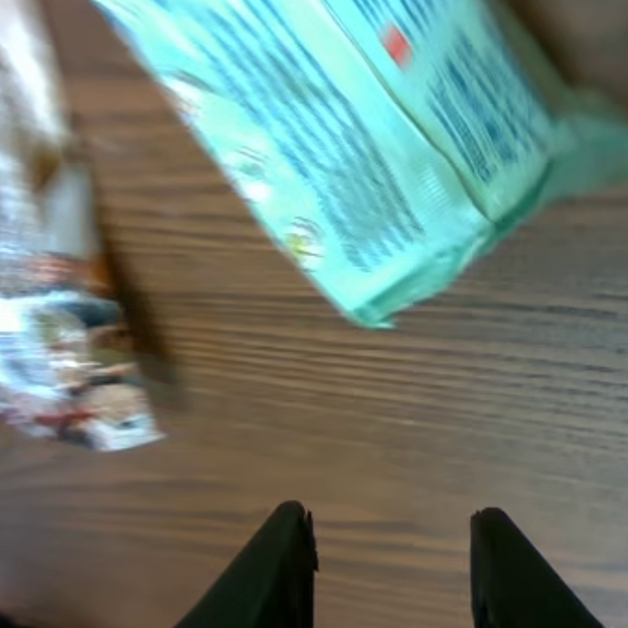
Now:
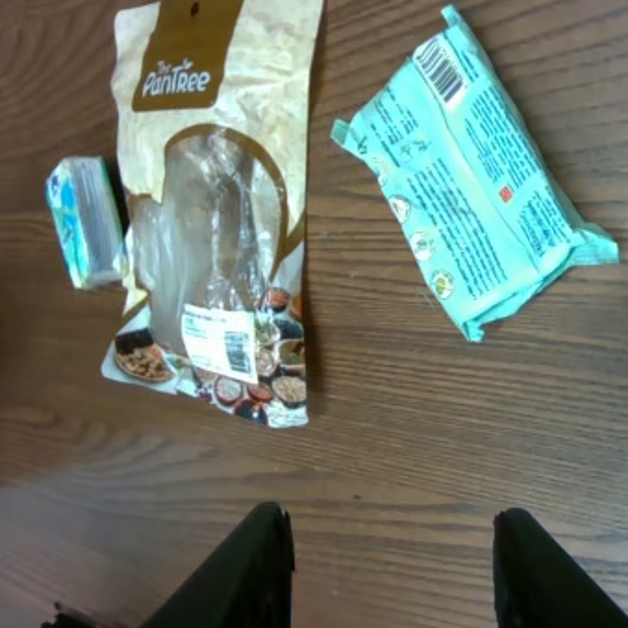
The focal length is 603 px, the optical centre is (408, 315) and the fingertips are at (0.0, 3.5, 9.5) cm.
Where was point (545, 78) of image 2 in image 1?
out of view
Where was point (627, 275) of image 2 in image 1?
out of view
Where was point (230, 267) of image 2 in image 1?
out of view
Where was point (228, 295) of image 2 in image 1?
out of view
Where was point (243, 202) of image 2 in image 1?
out of view
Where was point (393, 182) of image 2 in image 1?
[164, 43]
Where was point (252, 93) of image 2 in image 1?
out of view
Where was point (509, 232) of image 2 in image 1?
[414, 129]
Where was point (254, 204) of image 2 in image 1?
out of view
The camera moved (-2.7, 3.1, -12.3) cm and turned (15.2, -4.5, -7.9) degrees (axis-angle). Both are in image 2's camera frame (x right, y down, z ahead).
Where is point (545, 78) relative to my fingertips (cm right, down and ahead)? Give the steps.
Same point in image 1: out of view, so can't triangulate
Depth by eye ≈ 24.7 cm
Right of the camera = (x − centre x) × depth ÷ focal length = (545 − 408) × 24.7 ÷ 603 = 5.6 cm
Down from the camera = (y − centre y) × depth ÷ focal length = (78 − 315) × 24.7 ÷ 603 = -9.7 cm
Offset = (right, down, depth) − fingertips = (5.6, -9.7, 24.7) − (0.0, 3.5, 9.5) = (5.6, -13.2, 15.2) cm
If I closed now, would that point be between the fingertips? no
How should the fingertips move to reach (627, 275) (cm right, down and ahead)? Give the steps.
Same point in image 1: out of view, so can't triangulate
Depth by eye ≈ 24.9 cm
Right of the camera = (x − centre x) × depth ÷ focal length = (627 − 408) × 24.9 ÷ 603 = 9.0 cm
Down from the camera = (y − centre y) × depth ÷ focal length = (275 − 315) × 24.9 ÷ 603 = -1.7 cm
Offset = (right, down, depth) − fingertips = (9.0, -1.7, 24.9) − (0.0, 3.5, 9.5) = (9.0, -5.2, 15.4) cm
If I closed now, would that point be between the fingertips? no
